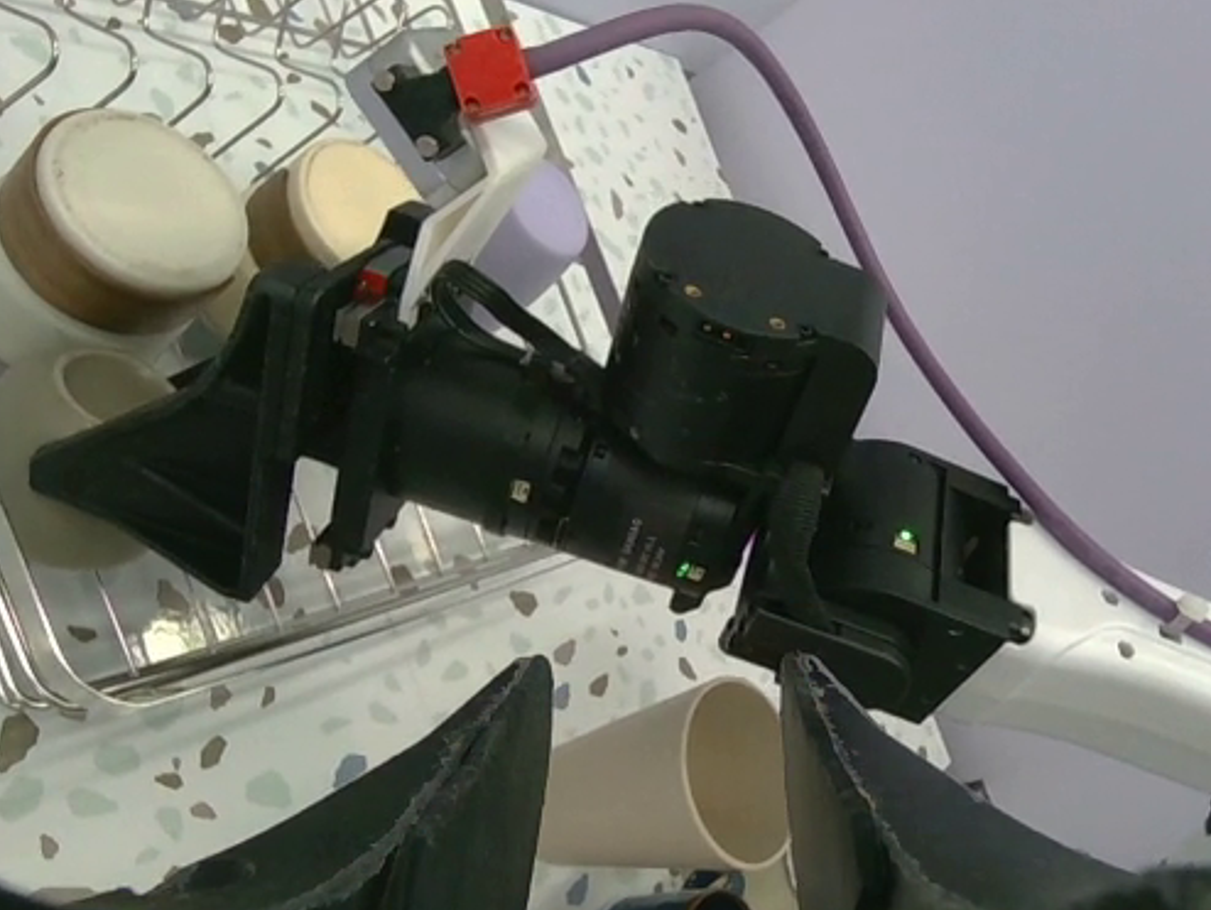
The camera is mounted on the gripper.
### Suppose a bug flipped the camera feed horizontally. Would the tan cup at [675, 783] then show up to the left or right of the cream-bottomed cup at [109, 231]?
left

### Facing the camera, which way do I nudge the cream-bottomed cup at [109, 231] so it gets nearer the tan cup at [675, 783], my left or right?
left

